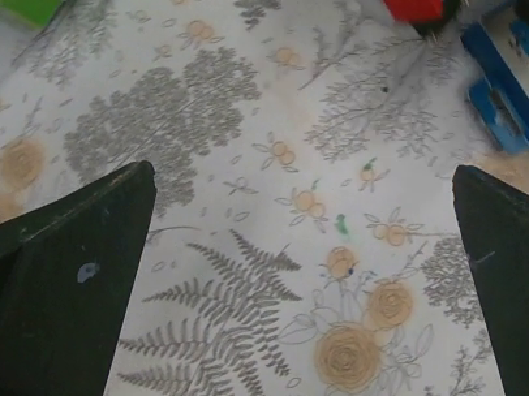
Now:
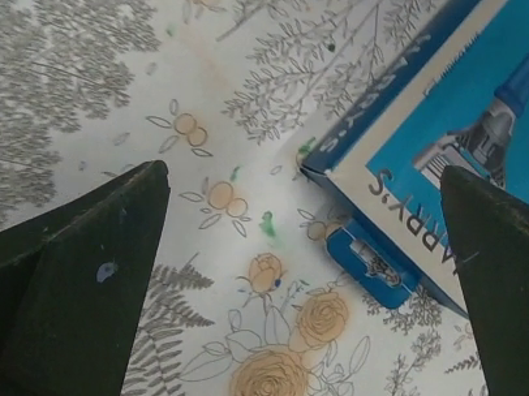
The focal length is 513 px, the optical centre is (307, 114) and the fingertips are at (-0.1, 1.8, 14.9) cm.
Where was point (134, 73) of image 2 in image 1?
[244, 114]
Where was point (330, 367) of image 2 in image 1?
[398, 348]
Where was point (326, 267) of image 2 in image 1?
[390, 262]
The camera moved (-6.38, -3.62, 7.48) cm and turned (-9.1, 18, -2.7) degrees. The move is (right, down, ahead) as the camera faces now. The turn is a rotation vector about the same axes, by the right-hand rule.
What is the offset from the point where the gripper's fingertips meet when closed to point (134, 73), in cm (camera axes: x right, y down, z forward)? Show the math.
In image 1: (244, 114)
Lens distortion: small
Without the rotation = (244, 114) rotated by (9.1, -18, 2.7) degrees = (67, 20)
Parallax in x = 67 - 134 = -67 px
Pixels from centre = 67 - 307 = -240 px
Depth = (focal length · move right - pixels from centre · move ahead) / parallax = (513 · (-6.38) - (-240) · 7.48) / (-67) = (-3272.94 - (-1795.2)) / (-67) = -1477.74 / (-67) = 22.1 cm
Right of the camera = (x - centre x) · depth / focal length = (134 - 307) · 22.1 / 513 = -7.5 cm
Down from the camera = (y - centre y) · depth / focal length = (73 - 114) · 22.1 / 513 = -1.8 cm
From the fingertips = (right, down, depth) - fingertips = (-7.5, -1.8, 22.1) - (-0.1, 1.8, 14.9) = (-7.4, -3.6, 7.2) cm
Is that point where the fingertips would close? no
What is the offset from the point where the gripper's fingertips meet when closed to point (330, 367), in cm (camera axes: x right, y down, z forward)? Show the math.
In image 1: (398, 348)
Lens distortion: small
Without the rotation = (398, 348) rotated by (9.1, -18, 2.7) degrees = (226, 255)
Parallax in y = 255 - 367 = -112 px
Pixels from centre = 255 - 114 = 141 px
Depth = (focal length · move down - pixels from centre · move ahead) / parallax = (513 · (-3.62) - 141 · 7.48) / (-112) = (-1857.06 - 1054.68) / (-112) = -2911.74 / (-112) = 26.0 cm
Right of the camera ≈ 1.2 cm
Down from the camera ≈ 13.0 cm
From the fingertips = (right, down, depth) - fingertips = (1.2, 13.0, 26.0) - (-0.1, 1.8, 14.9) = (1.3, 11.2, 11.1) cm
Is that point where the fingertips would close? no
